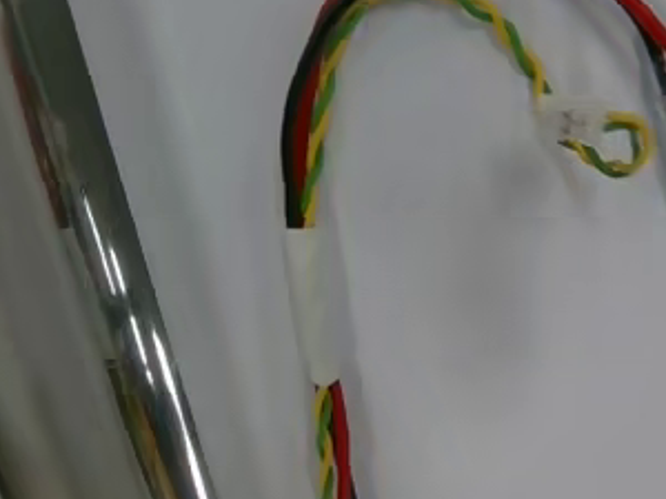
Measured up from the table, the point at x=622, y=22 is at 0.000 m.
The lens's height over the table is 0.126 m.
